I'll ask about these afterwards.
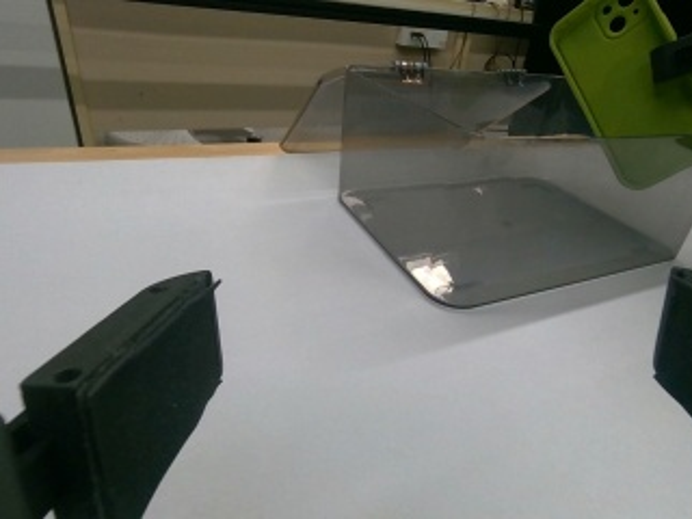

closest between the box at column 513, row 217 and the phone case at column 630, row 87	The box
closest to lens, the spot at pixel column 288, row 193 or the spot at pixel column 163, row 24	The spot at pixel column 288, row 193
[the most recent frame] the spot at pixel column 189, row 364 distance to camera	8 centimetres
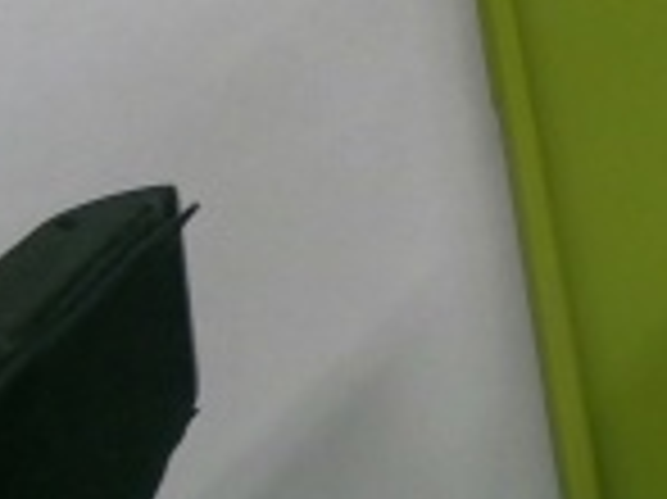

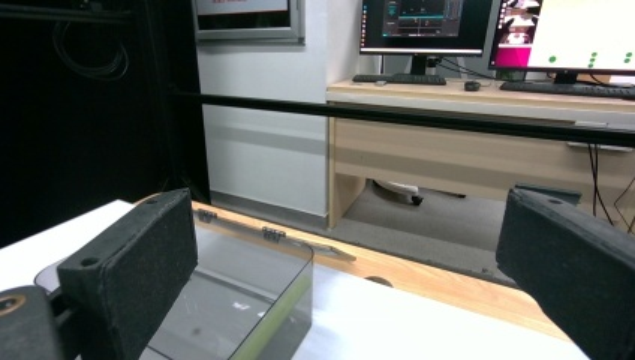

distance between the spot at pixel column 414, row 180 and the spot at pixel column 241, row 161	93 centimetres
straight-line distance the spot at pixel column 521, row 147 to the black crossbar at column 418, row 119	48 centimetres
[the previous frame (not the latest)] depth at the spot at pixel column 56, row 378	8 centimetres
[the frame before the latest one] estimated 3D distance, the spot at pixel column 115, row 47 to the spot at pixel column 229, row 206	4 centimetres
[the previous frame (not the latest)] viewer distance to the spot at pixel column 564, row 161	13 centimetres
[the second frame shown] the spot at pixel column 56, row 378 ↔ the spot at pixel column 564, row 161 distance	8 centimetres
